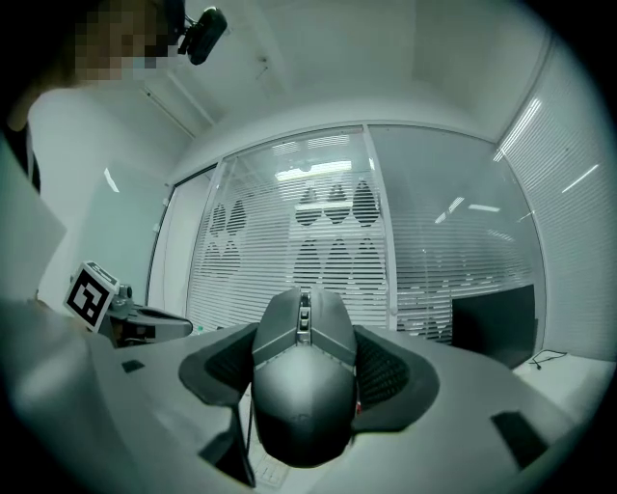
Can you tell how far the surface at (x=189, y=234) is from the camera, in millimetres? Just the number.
1114
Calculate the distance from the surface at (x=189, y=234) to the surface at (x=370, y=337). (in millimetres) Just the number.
1548
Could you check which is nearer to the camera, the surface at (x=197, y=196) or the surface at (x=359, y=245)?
surface at (x=359, y=245)
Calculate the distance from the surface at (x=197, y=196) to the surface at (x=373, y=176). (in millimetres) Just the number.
1559
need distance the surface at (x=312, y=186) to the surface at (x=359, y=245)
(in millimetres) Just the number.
445
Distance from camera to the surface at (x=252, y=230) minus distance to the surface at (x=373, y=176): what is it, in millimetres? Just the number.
141
